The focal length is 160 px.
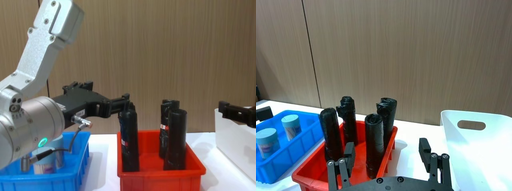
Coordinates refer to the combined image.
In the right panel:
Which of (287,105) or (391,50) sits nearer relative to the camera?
(391,50)

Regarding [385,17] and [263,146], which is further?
[385,17]

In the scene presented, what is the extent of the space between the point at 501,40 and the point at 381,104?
0.385 metres

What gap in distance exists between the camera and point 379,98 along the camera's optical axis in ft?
2.092

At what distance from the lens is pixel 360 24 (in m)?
0.555

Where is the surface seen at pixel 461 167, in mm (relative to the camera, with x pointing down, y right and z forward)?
(193, 209, 416)

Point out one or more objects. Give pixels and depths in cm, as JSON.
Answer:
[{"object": "cotton swabs", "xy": [290, 125], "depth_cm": 48.4}]

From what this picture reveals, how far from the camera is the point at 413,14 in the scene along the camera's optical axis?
1.607 ft

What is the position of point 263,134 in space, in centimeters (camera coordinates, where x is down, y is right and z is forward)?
(10.0, -31.3, 40.7)

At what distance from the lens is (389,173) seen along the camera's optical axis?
0.402 m

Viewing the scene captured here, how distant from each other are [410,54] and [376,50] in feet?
0.402

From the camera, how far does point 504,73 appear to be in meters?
0.468

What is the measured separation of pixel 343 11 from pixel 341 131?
420 mm

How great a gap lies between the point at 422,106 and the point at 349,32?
0.391 m

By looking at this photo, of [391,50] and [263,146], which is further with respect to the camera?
[391,50]

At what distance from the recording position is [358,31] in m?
0.568

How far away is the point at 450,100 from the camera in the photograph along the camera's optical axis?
0.553 m

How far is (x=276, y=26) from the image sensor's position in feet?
2.168
